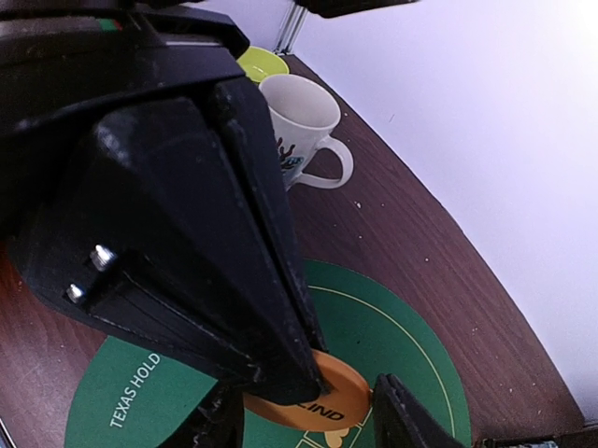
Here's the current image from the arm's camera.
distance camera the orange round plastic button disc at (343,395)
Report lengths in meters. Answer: I'd estimate 0.083 m.
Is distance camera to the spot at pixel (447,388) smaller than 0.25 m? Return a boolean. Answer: false
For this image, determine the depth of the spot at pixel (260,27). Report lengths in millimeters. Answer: Estimated at 592 mm.
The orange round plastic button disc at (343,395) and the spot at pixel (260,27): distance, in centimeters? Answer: 69.9 cm or so.
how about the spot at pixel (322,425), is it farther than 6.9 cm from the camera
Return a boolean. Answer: true
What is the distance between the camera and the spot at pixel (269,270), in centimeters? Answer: The camera is 6.0 cm from the spot at pixel (269,270).
